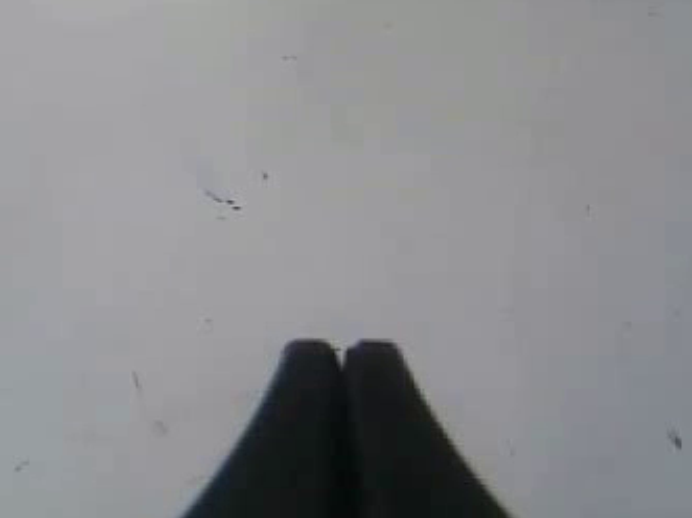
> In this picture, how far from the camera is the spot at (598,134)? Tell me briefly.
The camera is 346 millimeters from the spot at (598,134).
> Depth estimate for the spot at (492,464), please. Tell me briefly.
Around 266 millimeters.
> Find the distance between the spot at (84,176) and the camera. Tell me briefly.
Close to 342 millimeters.
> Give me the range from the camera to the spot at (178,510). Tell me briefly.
Roughly 261 millimeters.
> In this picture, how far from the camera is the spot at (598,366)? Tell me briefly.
Depth: 284 millimeters.
